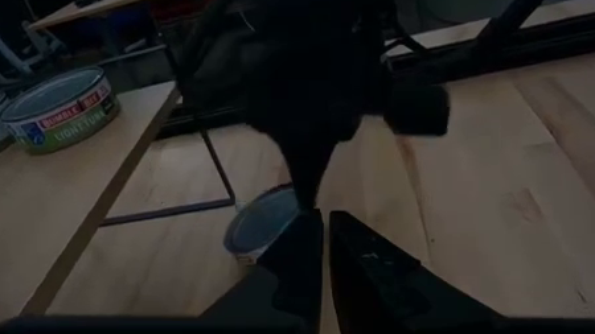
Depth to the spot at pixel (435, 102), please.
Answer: 26.8 centimetres.
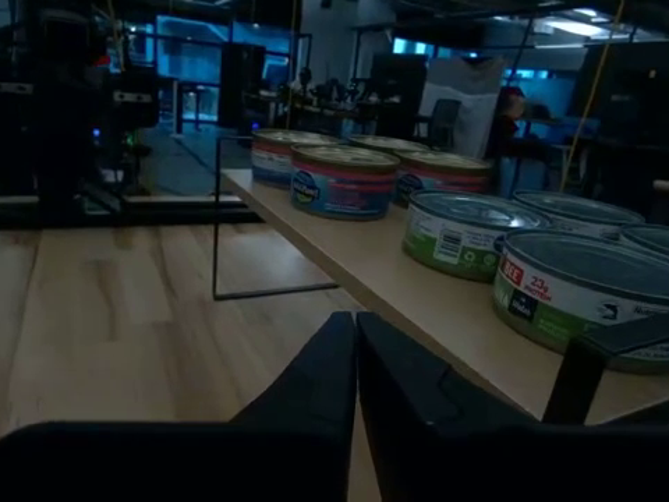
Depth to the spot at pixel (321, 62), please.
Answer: 427.0 centimetres.
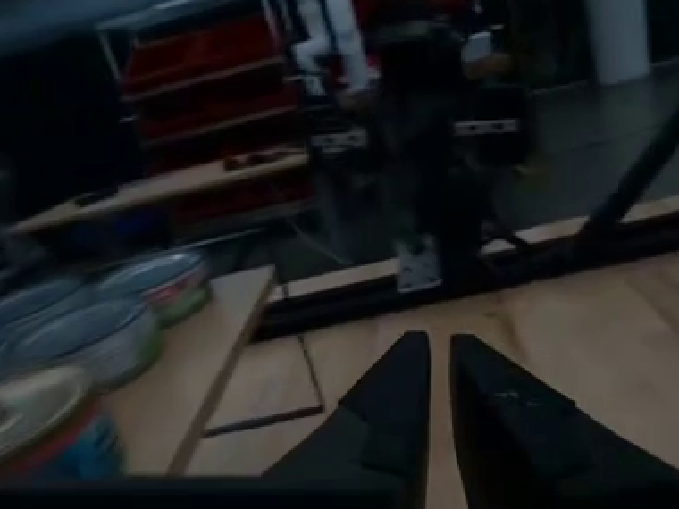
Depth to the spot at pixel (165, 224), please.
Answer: 348.6 centimetres.
